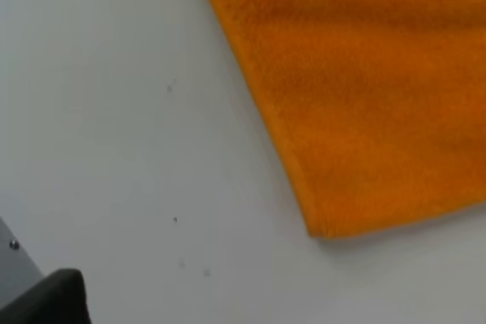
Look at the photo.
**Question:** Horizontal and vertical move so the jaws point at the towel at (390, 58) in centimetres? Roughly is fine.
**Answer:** Approximately 4 cm right and 3 cm up.

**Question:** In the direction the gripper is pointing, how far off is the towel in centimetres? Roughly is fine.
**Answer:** 9 cm or so.

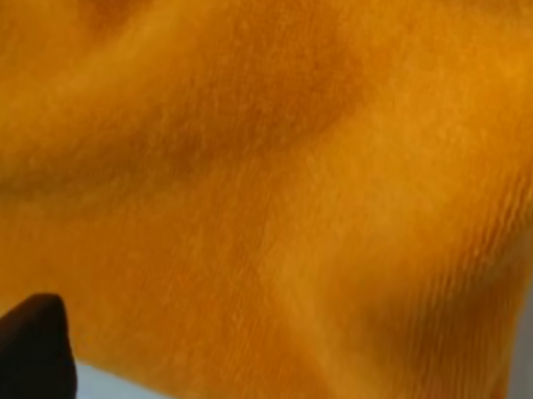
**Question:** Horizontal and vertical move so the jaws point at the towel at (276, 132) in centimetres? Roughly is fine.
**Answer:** Approximately 1 cm left and 1 cm up.

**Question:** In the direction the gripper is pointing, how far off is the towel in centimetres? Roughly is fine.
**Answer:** 6 cm or so.

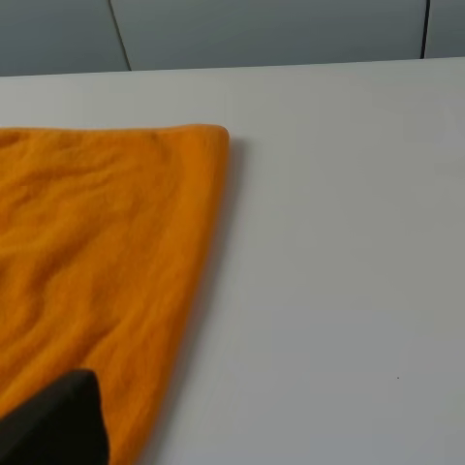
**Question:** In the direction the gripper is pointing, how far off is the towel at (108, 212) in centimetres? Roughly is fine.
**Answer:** 35 cm or so.

